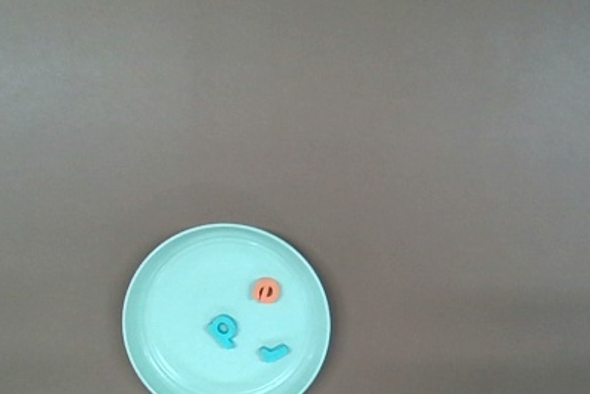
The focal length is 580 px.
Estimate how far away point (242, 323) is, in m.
0.572
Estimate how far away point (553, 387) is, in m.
0.581
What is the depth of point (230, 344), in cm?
57.0
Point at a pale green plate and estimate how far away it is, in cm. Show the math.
Pixel: (166, 326)
Opposite edges: (122, 324), (331, 324)
Size in pixels = 331 - 122 = 209 px
Real size: about 20.0 cm
Depth = focal length * real size / size in pixels = 580 * 20.0 / 209 = 55.5 cm
